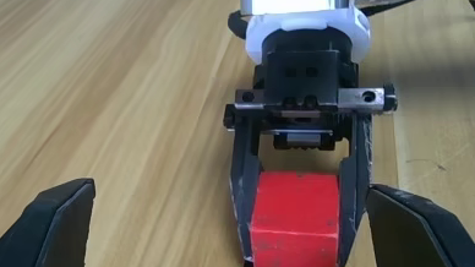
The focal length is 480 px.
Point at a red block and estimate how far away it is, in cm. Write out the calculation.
Pixel: (294, 229)
Edges: (251, 225), (338, 230)
Size in the image = √((338 - 251)² + (230 - 225)²) = 87 px
Actual size ≈ 3.8 cm
Distance = focal length · actual size / size in the image = 480 · 3.8 / 87 = 21.0 cm
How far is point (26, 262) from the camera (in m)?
0.082
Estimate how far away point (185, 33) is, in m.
0.466
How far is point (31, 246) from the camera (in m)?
0.086
